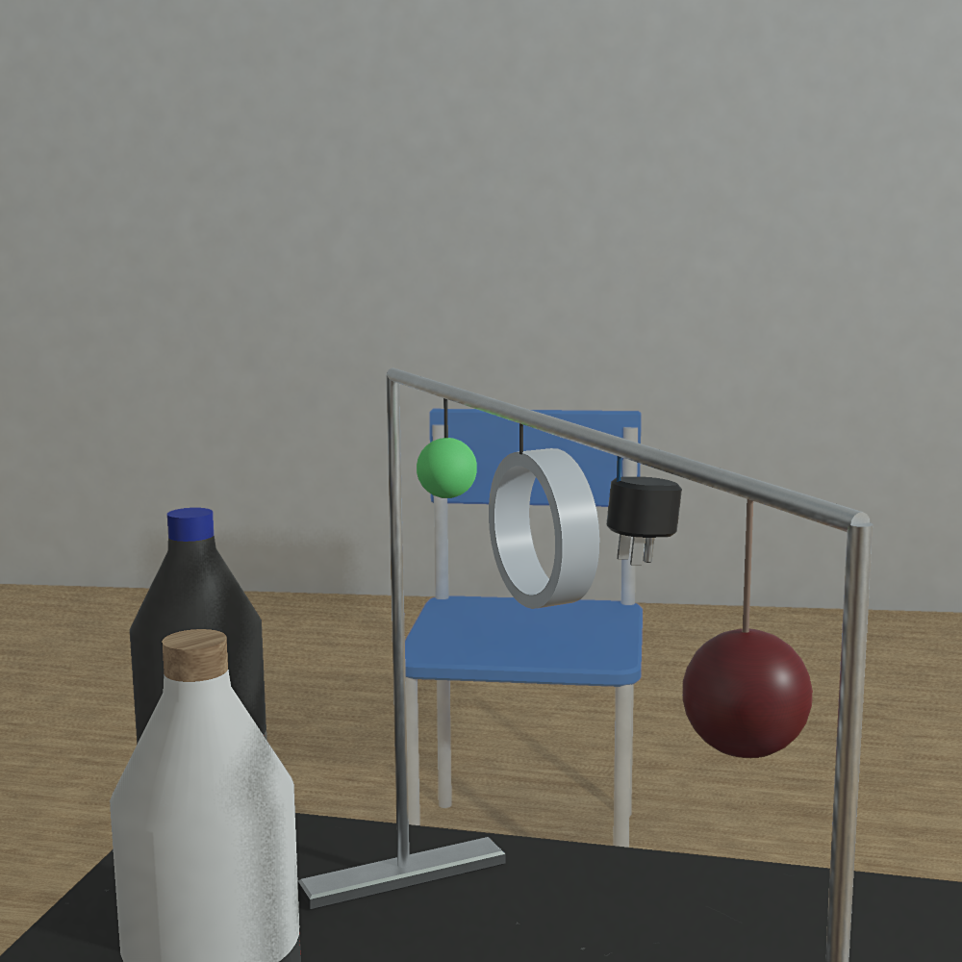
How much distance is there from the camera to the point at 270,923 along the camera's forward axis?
63.8cm

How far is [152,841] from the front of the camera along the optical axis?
0.613 meters

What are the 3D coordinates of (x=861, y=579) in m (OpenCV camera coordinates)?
(0.146, 0.038, 0.512)

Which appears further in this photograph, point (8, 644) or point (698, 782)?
point (8, 644)

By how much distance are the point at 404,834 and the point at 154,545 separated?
139.19 inches

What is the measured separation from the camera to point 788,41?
3.834 m

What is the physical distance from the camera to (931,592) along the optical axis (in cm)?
411.3

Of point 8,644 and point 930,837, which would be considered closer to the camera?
point 930,837

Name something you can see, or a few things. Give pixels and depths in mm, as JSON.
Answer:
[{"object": "ball", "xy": [446, 468], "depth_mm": 857}]

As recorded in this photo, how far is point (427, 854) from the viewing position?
1.046 metres

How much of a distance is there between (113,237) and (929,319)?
251.0 centimetres

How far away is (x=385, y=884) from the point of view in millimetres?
1010

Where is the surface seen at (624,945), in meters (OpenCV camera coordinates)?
(0.101, 0.326, 0.940)

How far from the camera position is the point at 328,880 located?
39.67 inches

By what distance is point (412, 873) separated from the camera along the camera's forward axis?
101.9cm

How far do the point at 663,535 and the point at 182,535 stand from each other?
35.4cm

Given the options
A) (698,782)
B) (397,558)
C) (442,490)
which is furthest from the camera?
(698,782)

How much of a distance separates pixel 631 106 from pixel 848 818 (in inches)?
142.63
